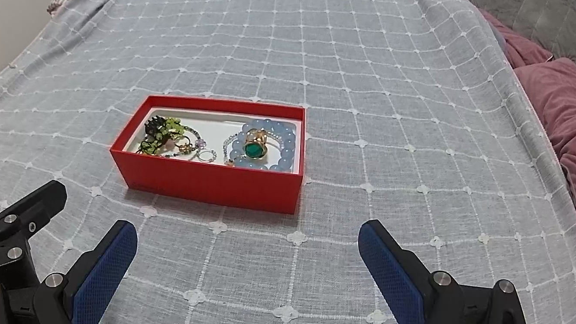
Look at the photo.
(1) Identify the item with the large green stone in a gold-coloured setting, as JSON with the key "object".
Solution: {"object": "ring"}
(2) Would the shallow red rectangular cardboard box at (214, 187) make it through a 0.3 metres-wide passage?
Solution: yes
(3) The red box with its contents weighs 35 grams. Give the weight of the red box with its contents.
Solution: 35 grams
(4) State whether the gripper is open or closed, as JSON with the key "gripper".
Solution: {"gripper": "open"}
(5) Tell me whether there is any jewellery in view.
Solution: Yes, there is.
